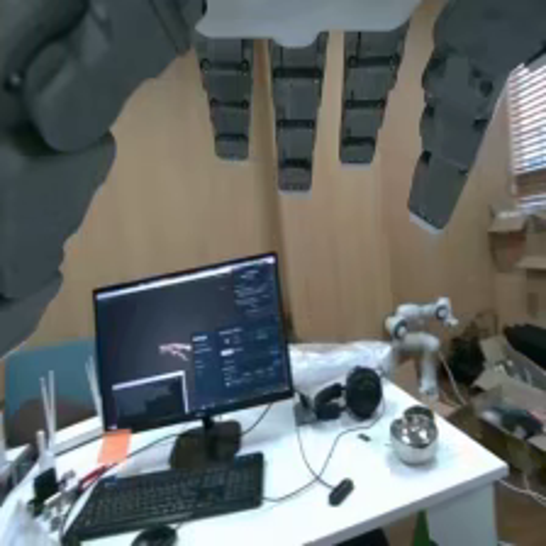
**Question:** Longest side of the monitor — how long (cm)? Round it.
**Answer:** 53

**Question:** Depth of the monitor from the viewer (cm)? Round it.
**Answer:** 97

